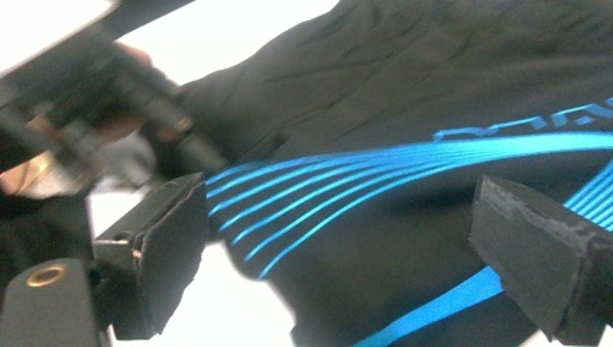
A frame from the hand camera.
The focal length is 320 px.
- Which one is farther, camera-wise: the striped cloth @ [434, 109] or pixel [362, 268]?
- the striped cloth @ [434, 109]
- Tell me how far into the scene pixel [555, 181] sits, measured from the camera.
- about 17.2 centimeters
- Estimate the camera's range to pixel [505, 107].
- about 21.0 centimeters
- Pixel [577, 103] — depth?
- about 19.7 centimeters
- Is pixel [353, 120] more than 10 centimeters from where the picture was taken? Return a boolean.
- true
